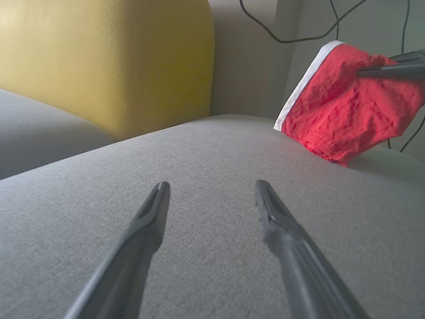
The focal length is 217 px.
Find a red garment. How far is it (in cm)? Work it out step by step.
Position in the image: (343, 115)
Endpoints: (304, 75), (398, 136)
Apparent size = sqrt((398 - 304)^2 + (136 - 75)^2) = 112 px
Real size: about 15.1 cm
Depth = focal length * real size / apparent size = 217 * 15.1 / 112 = 29.3 cm
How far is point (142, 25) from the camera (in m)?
0.446
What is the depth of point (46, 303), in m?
0.103
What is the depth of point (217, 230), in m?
0.163
